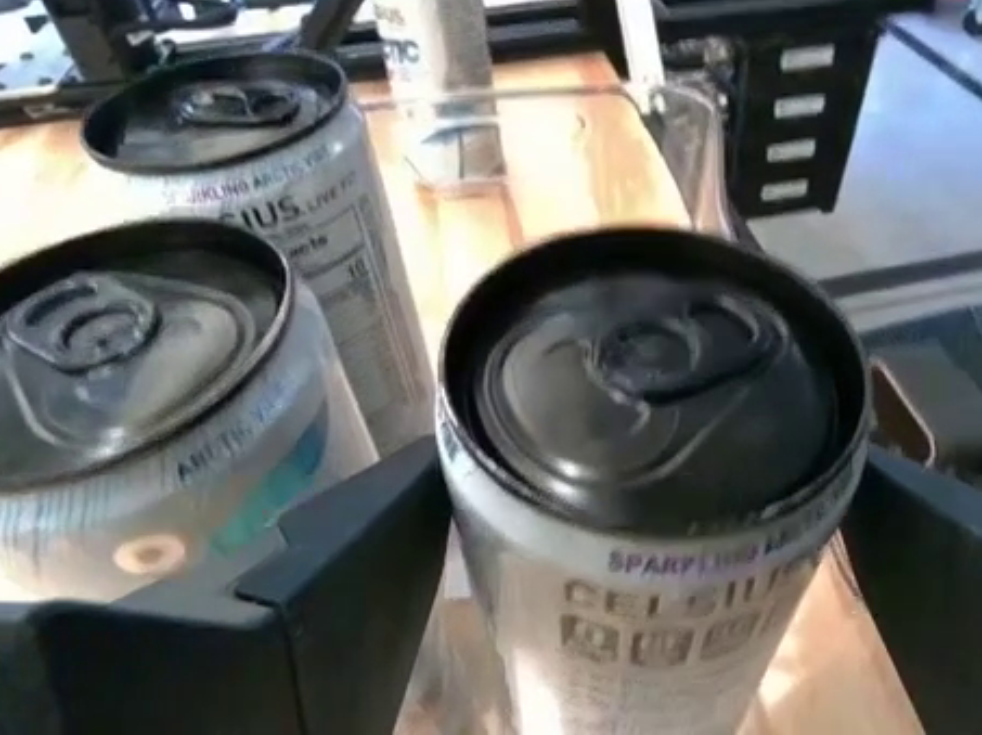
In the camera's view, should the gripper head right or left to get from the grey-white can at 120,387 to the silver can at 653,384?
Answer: right
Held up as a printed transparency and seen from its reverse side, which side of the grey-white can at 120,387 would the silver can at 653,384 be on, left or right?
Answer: left
